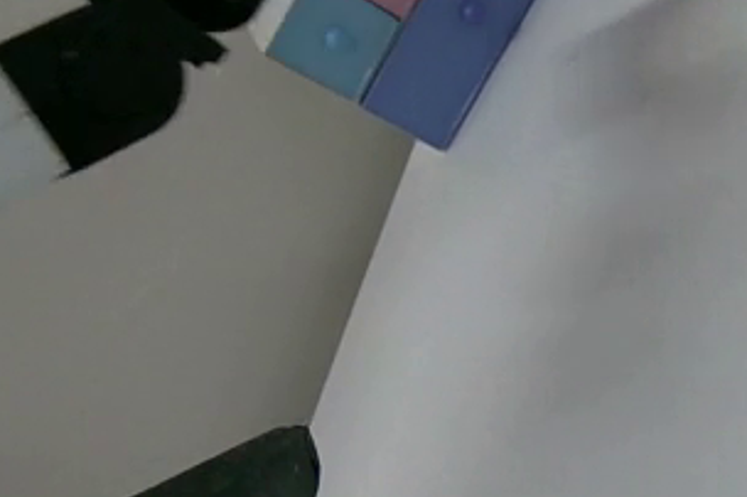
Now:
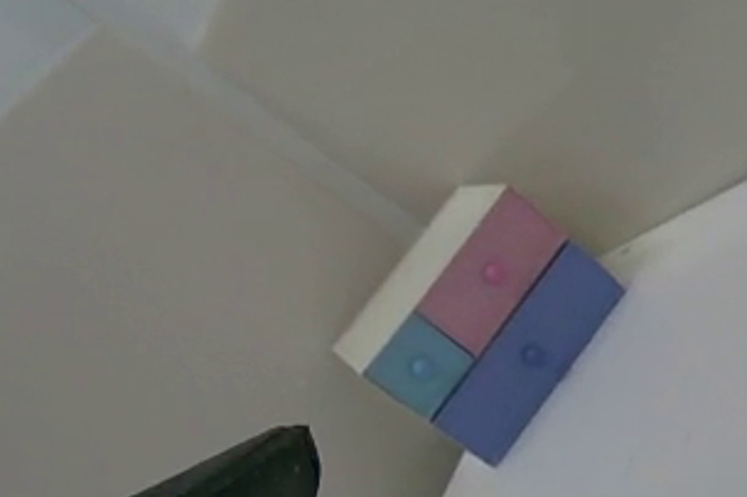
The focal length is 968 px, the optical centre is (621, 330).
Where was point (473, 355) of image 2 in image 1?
[398, 17]
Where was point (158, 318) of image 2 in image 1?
[18, 6]
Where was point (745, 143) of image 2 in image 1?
out of view
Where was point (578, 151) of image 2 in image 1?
out of view
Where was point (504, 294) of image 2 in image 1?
out of view
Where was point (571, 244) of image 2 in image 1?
out of view
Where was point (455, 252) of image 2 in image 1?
out of view
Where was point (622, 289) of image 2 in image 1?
out of view
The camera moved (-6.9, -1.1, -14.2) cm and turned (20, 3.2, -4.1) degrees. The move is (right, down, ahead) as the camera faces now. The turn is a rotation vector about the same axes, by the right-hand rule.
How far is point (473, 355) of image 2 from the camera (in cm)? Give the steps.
Match in image 1: (398, 17)
Lens distortion: small
Without the rotation = (398, 17) rotated by (-20, -3.2, 4.1) degrees = (363, 347)
Parallax in x = 363 - 473 = -110 px
Pixels from centre = 363 - 621 = -258 px
Depth = (focal length * move right - pixels from centre * move ahead) / parallax = (968 * (-6.9) - (-258) * (-14.2)) / (-110) = (-6679.2 - 3663.6) / (-110) = -10342.8 / (-110) = 94.0 cm
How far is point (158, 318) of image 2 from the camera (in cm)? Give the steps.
Match in image 1: (18, 6)
Lens distortion: too large to triangulate
Estimated depth: about 92.4 cm
